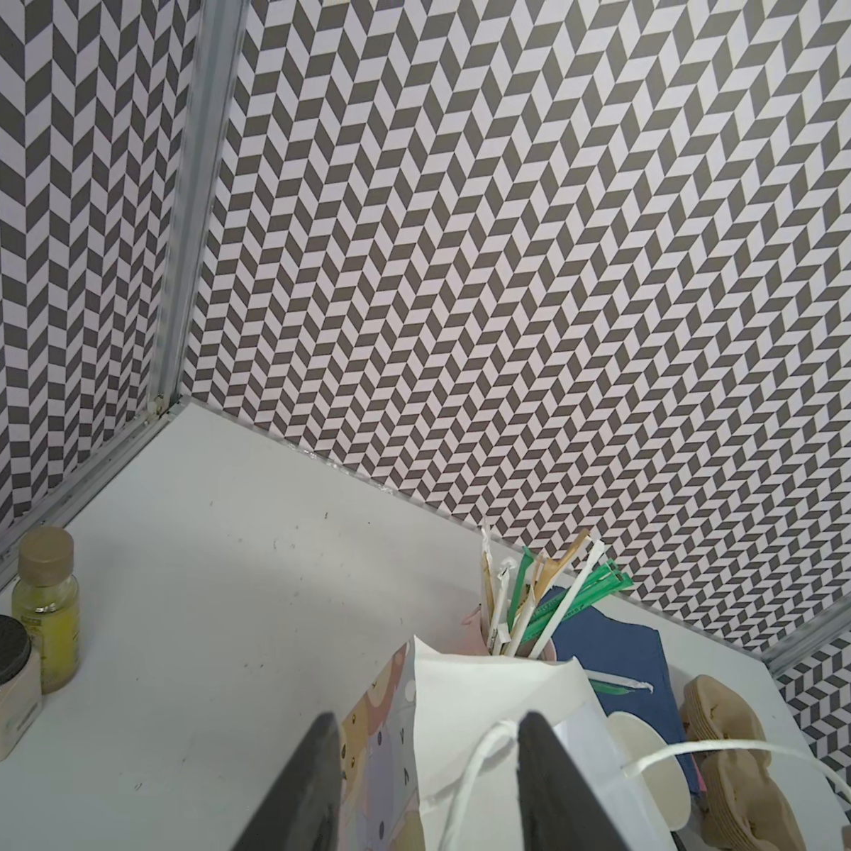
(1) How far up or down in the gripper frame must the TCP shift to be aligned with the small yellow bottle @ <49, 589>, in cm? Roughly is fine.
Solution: down: 13 centimetres
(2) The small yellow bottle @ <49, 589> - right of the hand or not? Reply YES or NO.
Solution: NO
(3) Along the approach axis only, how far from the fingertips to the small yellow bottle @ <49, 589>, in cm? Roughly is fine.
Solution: 18 centimetres
